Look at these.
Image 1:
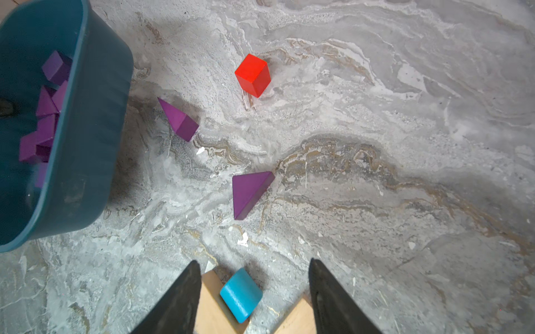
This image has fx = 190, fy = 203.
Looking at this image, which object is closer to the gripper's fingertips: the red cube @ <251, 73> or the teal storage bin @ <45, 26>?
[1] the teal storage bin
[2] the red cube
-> 2
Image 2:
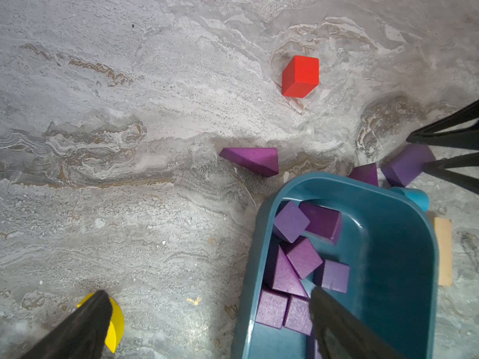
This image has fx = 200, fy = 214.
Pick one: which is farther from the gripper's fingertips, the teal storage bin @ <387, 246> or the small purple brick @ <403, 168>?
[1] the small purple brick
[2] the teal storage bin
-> 1
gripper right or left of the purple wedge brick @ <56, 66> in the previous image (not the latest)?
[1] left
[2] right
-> 2
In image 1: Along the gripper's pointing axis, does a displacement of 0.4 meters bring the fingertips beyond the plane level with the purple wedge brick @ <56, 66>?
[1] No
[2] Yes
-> 2
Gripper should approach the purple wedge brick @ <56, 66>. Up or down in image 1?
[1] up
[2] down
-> 1
